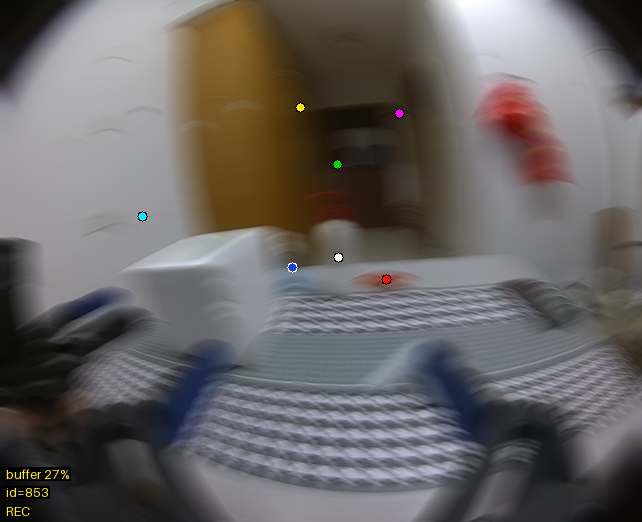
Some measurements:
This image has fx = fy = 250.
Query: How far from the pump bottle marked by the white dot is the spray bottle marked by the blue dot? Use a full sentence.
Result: Taking depth into account, the spray bottle marked by the blue dot and the pump bottle marked by the white dot are 4.5 inches apart.
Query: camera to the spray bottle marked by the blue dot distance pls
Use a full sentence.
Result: The spray bottle marked by the blue dot has a depth from the camera of 20.3 inches.
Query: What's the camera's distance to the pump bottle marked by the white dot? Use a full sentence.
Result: From the viewpoint of this photo, the pump bottle marked by the white dot is 17.8 inches away.
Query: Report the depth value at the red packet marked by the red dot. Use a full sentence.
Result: In this image, the depth of the red packet marked by the red dot is roughly 18.7 inches.
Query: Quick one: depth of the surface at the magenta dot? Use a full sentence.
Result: The surface at the magenta dot has a depth from the camera of 111.8 inches.
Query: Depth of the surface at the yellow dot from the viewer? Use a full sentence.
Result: In camera coordinates, the surface at the yellow dot has a depth of 86.6 inches.
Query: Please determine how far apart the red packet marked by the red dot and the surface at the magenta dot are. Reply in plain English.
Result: Straight-line distance, the red packet marked by the red dot to the surface at the magenta dot: 135.2 inches.
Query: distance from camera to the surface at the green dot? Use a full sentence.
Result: The surface at the green dot is at a depth of 143.5 inches.
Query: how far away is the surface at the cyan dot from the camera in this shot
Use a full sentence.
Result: The distance between the lens and the surface at the cyan dot is 43.3 inches.
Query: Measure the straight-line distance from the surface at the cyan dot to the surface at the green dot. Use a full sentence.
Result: The vector from the surface at the cyan dot to the surface at the green dot has a length of 125.0 inches.
